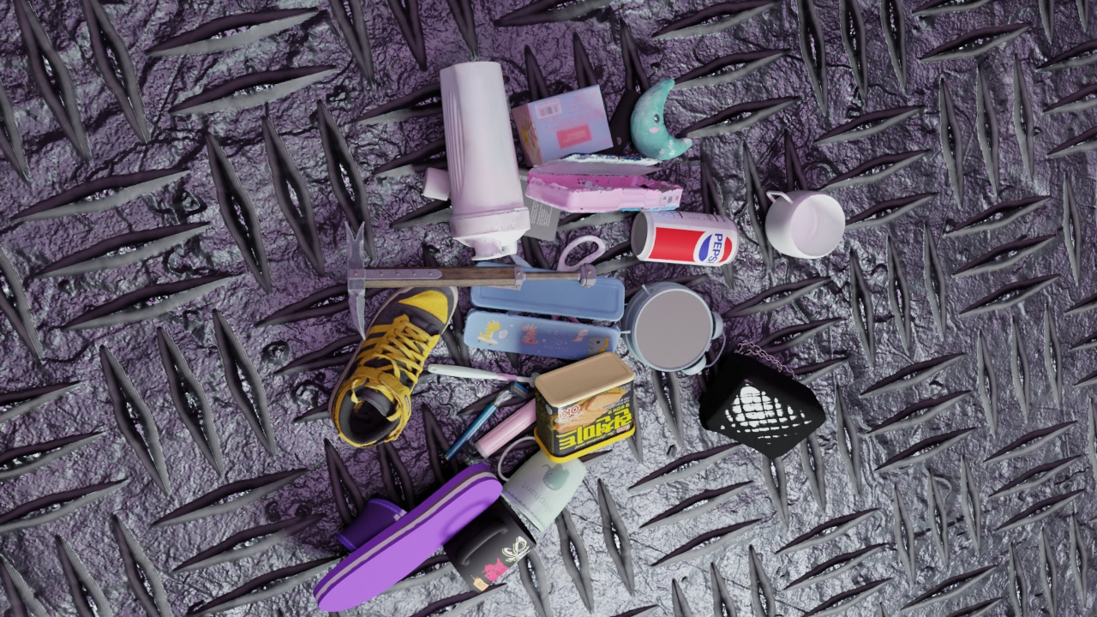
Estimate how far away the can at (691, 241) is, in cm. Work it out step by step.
Opposite edges: (630, 234), (738, 243)
True size ≈ 14.7 cm
Size in pixels = √((738 - 630)² + (243 - 234)²) = 108 px
Focal length ≈ 790 px
Distance from the camera = focal length · true size / size in pixels = 790 · 14.7 / 108 = 107.5 cm
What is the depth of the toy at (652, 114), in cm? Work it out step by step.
Opposite edges: (650, 87), (671, 159)
True size ≈ 9.9 cm
Size in pixels = √((671 - 650)² + (159 - 87)²) = 75 px
Distance from the camera = focal length · true size / size in pixels = 790 · 9.9 / 75 = 104.3 cm
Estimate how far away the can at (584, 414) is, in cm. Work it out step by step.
Opposite edges: (585, 358), (584, 454)
True size ≈ 12.7 cm
Size in pixels = √((585 - 584)² + (454 - 358)²) = 96 px
Distance from the camera = focal length · true size / size in pixels = 790 · 12.7 / 96 = 104.5 cm
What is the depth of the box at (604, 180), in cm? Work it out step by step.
Opposite edges: (526, 189), (682, 189)
True size ≈ 19.0 cm
Size in pixels = 682 - 526 = 156 px
Distance from the camera = focal length · true size / size in pixels = 790 · 19.0 / 156 = 96.2 cm
